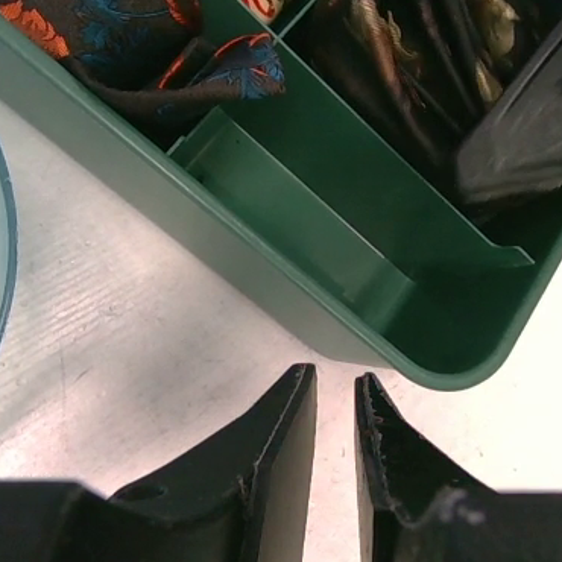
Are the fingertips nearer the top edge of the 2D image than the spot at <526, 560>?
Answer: yep
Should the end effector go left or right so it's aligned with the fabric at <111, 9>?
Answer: left
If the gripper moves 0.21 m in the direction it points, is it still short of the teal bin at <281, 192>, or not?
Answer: nope
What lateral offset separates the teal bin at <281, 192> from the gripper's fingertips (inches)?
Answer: left 1 in
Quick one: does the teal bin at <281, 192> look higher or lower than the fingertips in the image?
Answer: higher
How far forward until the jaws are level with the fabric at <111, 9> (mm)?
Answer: 97 mm
